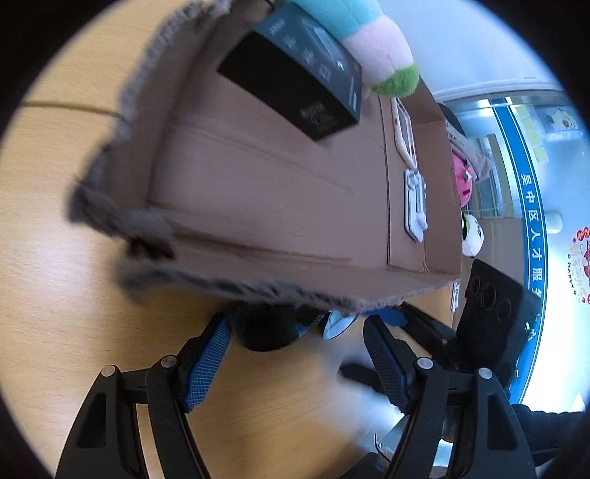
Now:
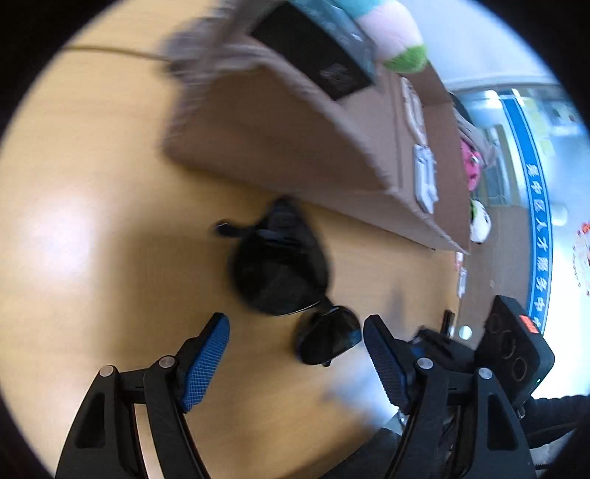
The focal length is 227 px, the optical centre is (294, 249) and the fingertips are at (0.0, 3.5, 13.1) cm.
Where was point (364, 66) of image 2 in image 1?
[349, 102]
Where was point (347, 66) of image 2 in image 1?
[329, 105]
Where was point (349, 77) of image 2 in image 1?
[331, 117]
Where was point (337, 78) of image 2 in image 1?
[317, 118]
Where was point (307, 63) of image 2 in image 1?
[282, 101]
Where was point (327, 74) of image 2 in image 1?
[305, 114]
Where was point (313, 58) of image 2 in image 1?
[290, 97]
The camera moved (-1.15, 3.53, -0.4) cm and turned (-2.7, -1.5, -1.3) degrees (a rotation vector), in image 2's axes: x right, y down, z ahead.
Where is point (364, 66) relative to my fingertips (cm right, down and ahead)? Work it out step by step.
Same point in image 1: (349, 102)
Lens distortion: too large to triangulate
Depth ≈ 11.9 cm
Right of the camera ≈ 5.1 cm
Down from the camera ≈ -13.3 cm
From the fingertips = (right, down, depth) − fingertips = (5.1, -13.3, 11.9) − (0.0, 3.5, 13.1) = (5.1, -16.8, -1.2) cm
Would the fingertips close on that exact spot? no
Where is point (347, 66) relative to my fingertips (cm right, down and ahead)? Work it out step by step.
Same point in image 1: (329, 105)
Lens distortion: too large to triangulate
Depth ≈ 12.1 cm
Right of the camera ≈ 3.9 cm
Down from the camera ≈ -13.3 cm
From the fingertips = (right, down, depth) − fingertips = (3.9, -13.3, 12.1) − (0.0, 3.5, 13.1) = (3.9, -16.8, -1.0) cm
Would the fingertips close on that exact spot? no
